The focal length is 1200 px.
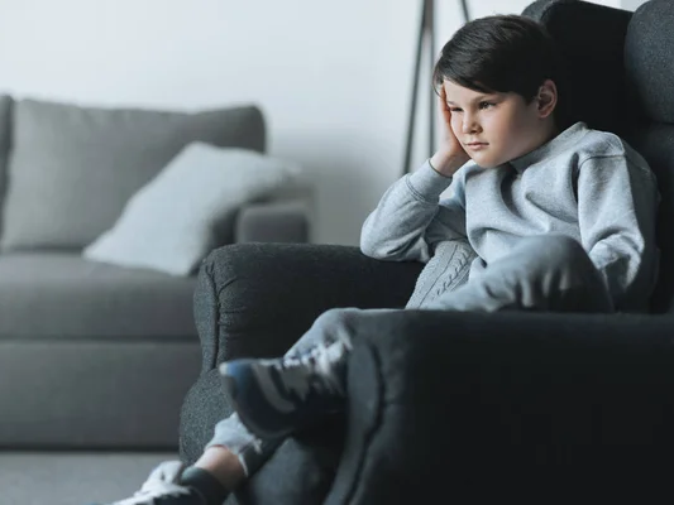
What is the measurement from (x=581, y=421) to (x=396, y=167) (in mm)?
2574

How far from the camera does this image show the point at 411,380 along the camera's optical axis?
4.30ft

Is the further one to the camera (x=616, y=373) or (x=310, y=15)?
(x=310, y=15)

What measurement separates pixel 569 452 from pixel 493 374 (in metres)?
0.14

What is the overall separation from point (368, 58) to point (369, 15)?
0.13 m

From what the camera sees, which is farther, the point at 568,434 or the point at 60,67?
the point at 60,67

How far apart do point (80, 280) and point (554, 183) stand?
1.38 m

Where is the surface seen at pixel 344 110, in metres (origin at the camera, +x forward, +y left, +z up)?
(3.86, -0.02, 0.46)

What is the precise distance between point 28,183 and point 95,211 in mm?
226

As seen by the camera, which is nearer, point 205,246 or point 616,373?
point 616,373

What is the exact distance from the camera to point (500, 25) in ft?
6.08

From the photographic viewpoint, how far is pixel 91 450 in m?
2.91

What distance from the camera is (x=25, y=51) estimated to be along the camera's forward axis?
3.78m

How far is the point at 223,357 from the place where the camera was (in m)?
1.90

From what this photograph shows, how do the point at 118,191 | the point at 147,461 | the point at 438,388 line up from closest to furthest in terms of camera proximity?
the point at 438,388 < the point at 147,461 < the point at 118,191

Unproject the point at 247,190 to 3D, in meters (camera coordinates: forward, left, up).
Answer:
(3.07, 0.23, 0.16)

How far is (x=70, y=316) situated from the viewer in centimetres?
282

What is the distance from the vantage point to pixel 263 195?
3.10 metres

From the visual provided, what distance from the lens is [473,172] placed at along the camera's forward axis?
6.57 ft

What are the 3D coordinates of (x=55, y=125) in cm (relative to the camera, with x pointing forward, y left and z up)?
(343, 81, 36)

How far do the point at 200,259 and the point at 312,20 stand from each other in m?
1.16

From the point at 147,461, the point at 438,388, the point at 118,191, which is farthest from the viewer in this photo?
the point at 118,191

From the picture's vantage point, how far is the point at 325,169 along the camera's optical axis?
390cm
